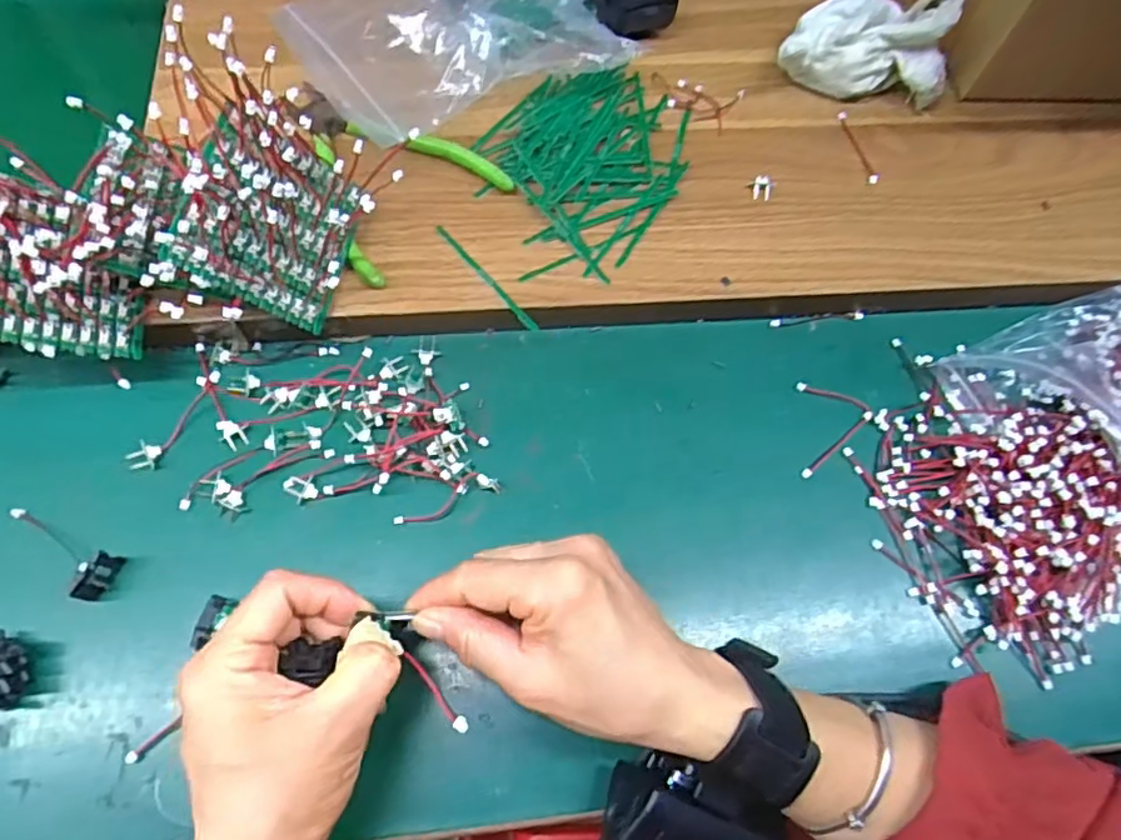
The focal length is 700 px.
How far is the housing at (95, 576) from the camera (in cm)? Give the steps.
Edge pixels: (107, 552), (79, 600)
Real size ≈ 2.7 cm
Apparent size = √((107 - 79)² + (600 - 552)²) = 56 px
Depth = focal length × real size / apparent size = 700 × 2.7 / 56 = 33.8 cm
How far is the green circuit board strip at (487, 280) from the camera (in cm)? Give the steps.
Edge pixels: (439, 226), (535, 331)
Real size ≈ 8.0 cm
Apparent size = √((535 - 439)² + (331 - 226)²) = 142 px
Depth = focal length × real size / apparent size = 700 × 8.0 / 142 = 39.4 cm
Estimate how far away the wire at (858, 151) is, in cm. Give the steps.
Edge pixels: (841, 111), (875, 184)
Real size ≈ 5.1 cm
Apparent size = √((875 - 841)² + (184 - 111)²) = 81 px
Depth = focal length × real size / apparent size = 700 × 5.1 / 81 = 44.1 cm
